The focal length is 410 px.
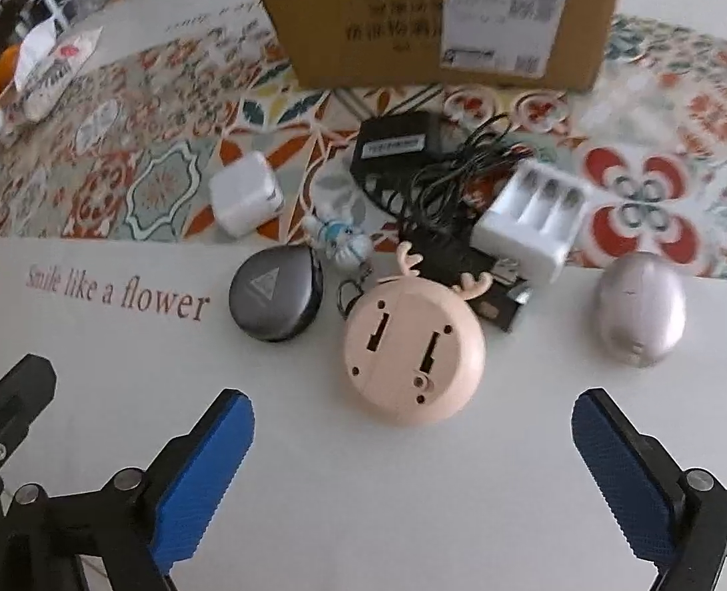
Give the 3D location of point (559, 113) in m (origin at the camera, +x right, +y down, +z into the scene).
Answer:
(0.137, -0.130, 0.248)

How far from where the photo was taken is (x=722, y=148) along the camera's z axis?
0.681 feet

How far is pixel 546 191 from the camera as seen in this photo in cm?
21.9

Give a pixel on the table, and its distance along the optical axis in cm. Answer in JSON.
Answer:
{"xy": [405, 553], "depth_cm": 18.2}

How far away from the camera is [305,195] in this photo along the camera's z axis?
27.1 cm

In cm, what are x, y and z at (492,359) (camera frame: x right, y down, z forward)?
(6.7, 3.4, 20.6)

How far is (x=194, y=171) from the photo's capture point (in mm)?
308

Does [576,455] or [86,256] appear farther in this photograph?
[86,256]

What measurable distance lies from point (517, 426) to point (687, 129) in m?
0.256

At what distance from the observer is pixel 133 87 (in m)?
0.401

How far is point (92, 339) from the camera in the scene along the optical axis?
279mm

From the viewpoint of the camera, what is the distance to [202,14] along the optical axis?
43.4 cm

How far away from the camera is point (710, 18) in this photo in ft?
0.837

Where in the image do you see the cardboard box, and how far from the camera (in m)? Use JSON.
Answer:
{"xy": [378, 7], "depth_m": 0.214}

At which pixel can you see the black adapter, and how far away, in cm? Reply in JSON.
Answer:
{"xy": [396, 144], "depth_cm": 22.9}

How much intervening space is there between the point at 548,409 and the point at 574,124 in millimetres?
195

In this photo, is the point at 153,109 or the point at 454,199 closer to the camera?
the point at 454,199

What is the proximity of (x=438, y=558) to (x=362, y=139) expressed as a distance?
24.3 cm

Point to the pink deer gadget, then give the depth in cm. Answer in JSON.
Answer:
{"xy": [414, 349], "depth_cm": 18.2}

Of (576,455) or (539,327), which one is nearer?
(576,455)

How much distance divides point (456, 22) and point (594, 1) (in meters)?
0.090
